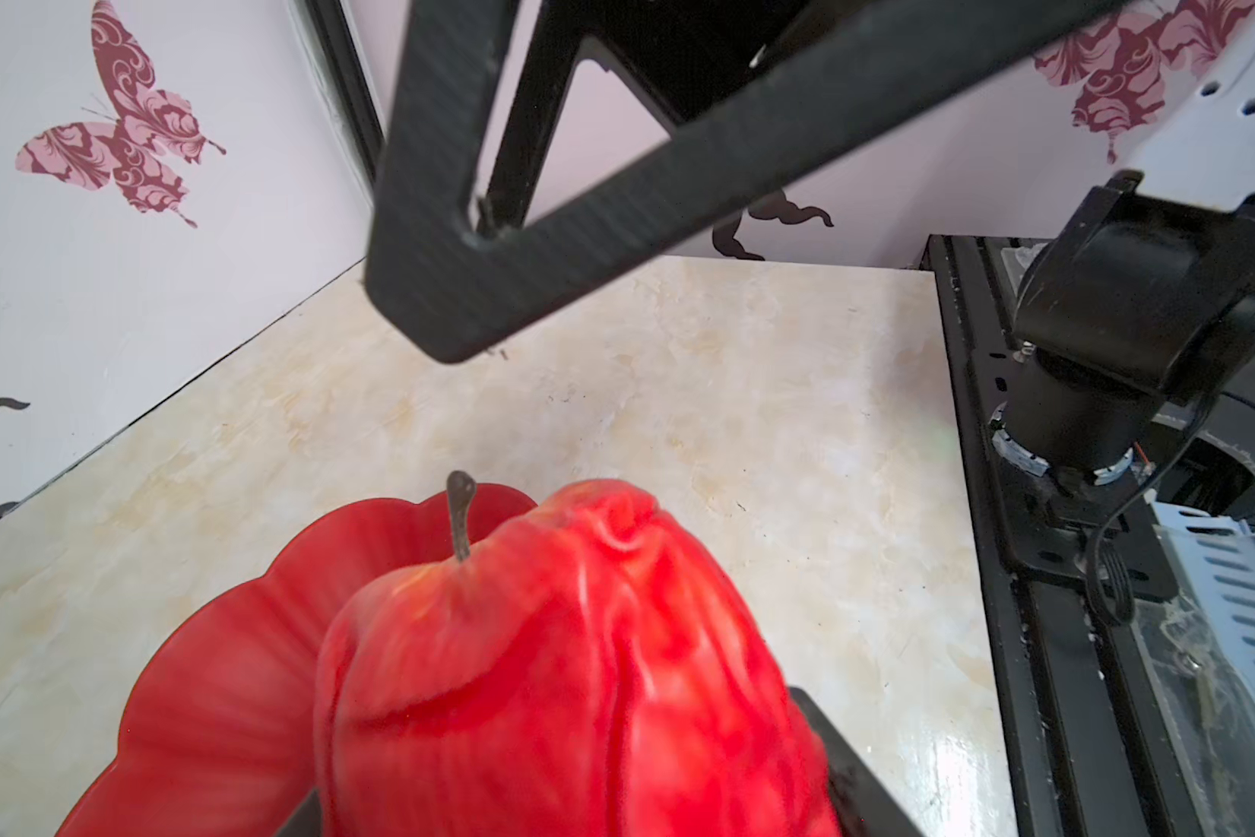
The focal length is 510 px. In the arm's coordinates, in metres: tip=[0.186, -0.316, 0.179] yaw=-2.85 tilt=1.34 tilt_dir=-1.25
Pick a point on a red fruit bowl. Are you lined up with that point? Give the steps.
Red fruit bowl: at (207, 777)
Going straight down, the gripper lands at: (586, 725)
Gap right in the image ≈ -0.198 m
Gap up in the image ≈ 0.047 m (measured parallel to the ground, though from here the point appears below the landing spot)
Image right, in the arm's axes = (cos(yaw), sin(yaw)) = (cos(-2.85), sin(-2.85)) = (-0.958, -0.287)
Image up, in the arm's axes = (-sin(yaw), cos(yaw)) = (0.287, -0.958)
Move = gap right × image right + gap up × image up = -0.198 × (-0.958, -0.287) + 0.047 × (0.287, -0.958) = (0.203, 0.012) m
New position = tip + move = (0.186, -0.316) + (0.203, 0.012) = (0.389, -0.304) m
Length of the move = √(0.203² + 0.012²) = 0.203 m
Lined up (within 0.02 m)? 0.203 ≥ 0.02, so no
